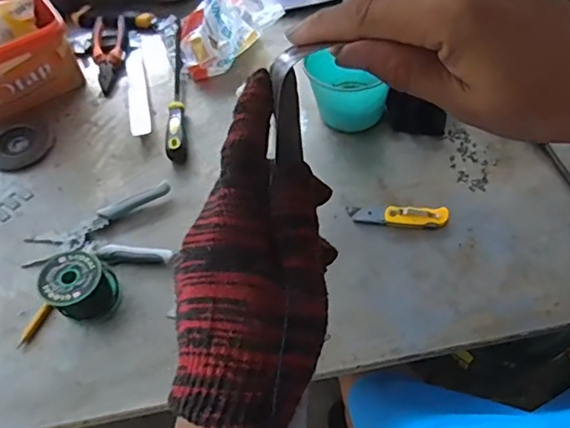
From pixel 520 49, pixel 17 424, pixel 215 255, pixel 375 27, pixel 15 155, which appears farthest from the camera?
pixel 15 155

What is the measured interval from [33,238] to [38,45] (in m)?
0.286

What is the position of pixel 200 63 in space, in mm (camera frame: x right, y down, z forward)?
(-123, -243, 924)

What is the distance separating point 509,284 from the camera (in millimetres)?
691

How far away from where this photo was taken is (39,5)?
0.899 m

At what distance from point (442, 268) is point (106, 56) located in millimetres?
661

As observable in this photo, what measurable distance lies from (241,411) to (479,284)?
0.529 metres

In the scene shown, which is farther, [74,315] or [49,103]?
[49,103]

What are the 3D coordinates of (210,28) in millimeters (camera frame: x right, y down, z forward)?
(-109, -305, 937)

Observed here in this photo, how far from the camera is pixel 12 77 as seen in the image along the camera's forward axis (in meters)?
0.893

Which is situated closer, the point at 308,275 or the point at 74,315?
the point at 308,275

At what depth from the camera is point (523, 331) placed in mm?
656

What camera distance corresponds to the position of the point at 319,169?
805mm

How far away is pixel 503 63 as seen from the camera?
0.703ft

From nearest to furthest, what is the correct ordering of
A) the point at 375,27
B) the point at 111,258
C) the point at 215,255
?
1. the point at 375,27
2. the point at 215,255
3. the point at 111,258

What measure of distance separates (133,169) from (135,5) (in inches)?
14.53

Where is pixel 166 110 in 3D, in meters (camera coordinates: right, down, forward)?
(-0.173, -0.163, 0.912)

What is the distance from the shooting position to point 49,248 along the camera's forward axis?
0.813 m

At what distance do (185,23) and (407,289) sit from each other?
0.599 meters

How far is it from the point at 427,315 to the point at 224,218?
0.491 metres

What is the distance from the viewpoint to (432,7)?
0.708ft

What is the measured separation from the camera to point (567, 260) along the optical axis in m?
0.691

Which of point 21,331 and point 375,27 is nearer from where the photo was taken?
point 375,27
